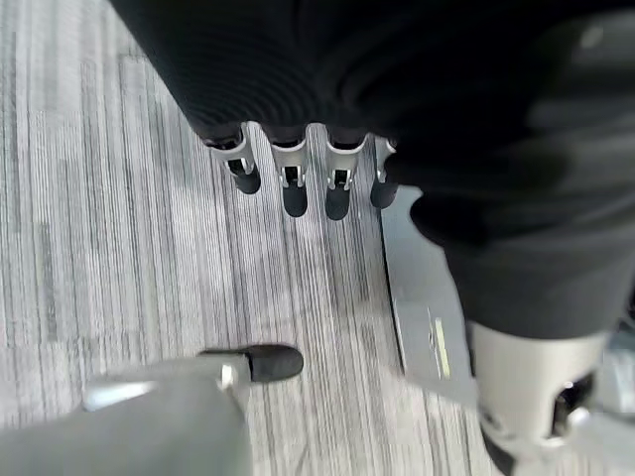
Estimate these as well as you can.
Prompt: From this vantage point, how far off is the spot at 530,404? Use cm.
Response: 8.3 cm

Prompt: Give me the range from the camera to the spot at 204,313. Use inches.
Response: 20.2 in

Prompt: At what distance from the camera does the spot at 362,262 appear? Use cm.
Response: 60.6 cm

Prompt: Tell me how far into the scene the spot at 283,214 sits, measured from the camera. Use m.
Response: 0.561 m

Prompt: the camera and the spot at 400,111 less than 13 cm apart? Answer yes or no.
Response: yes

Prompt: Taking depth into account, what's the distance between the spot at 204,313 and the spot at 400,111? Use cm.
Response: 51.6 cm

